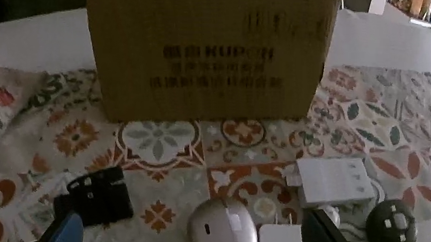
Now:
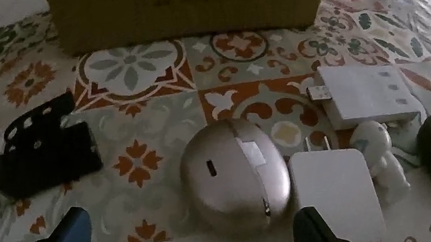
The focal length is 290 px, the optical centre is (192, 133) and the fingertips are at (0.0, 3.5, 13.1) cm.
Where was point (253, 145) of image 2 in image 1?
[236, 216]
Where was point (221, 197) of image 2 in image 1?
out of view
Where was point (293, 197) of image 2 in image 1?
out of view
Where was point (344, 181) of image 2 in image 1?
out of view
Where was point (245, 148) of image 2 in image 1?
[230, 218]
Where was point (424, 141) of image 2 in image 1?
[370, 221]
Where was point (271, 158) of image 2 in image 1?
[247, 227]
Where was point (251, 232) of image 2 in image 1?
out of view
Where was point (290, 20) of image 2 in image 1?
[286, 113]
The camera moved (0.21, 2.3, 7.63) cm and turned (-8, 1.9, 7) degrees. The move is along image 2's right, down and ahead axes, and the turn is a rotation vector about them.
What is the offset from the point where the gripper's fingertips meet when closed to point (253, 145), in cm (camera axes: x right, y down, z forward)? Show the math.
Match in image 1: (236, 216)
Lens distortion: too large to triangulate
Estimated depth ≈ 13.4 cm
Right of the camera = (x - centre x) · depth / focal length = (253 - 192) · 13.4 / 290 = 2.8 cm
Down from the camera = (y - centre y) · depth / focal length = (145 - 133) · 13.4 / 290 = 0.6 cm
Offset = (right, down, depth) - fingertips = (2.8, 0.6, 13.4) - (0.0, 3.5, 13.1) = (2.8, -2.9, 0.3) cm
Between the fingers? no
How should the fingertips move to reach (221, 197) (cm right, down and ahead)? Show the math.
Match in image 1: out of view, so can't triangulate
Estimated depth ≈ 12.4 cm
Right of the camera = (x - centre x) · depth / focal length = (221 - 192) · 12.4 / 290 = 1.2 cm
Down from the camera = (y - centre y) · depth / focal length = (197 - 133) · 12.4 / 290 = 2.7 cm
Offset = (right, down, depth) - fingertips = (1.2, 2.7, 12.4) - (0.0, 3.5, 13.1) = (1.2, -0.8, -0.7) cm
Between the fingers? yes
